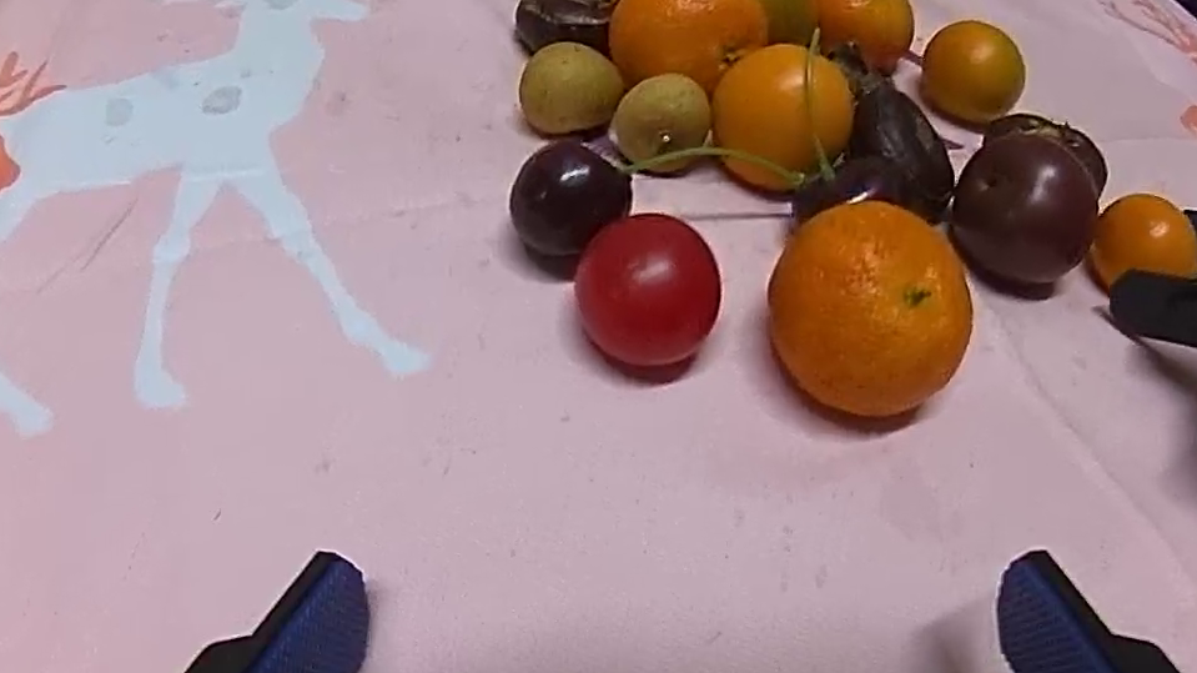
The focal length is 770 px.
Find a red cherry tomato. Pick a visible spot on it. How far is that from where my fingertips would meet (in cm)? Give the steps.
Where the fingertips would meet: pixel (678, 548), depth ≈ 13.1 cm
Red cherry tomato: pixel (644, 284), depth ≈ 14.7 cm
Forward = object depth - fingertip depth = 14.7 - 13.1 = 1.6 cm
Right of the fingertips ≈ -0.6 cm
Down from the fingertips ≈ -4.7 cm
Total distance = sqrt(forward^2 + right^2 + down^2) = sqrt(1.6^2 + (-0.6)^2 + (-4.7)^2) = 5.0 cm
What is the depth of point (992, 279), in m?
0.200
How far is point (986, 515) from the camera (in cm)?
15.0
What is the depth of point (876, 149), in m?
0.192
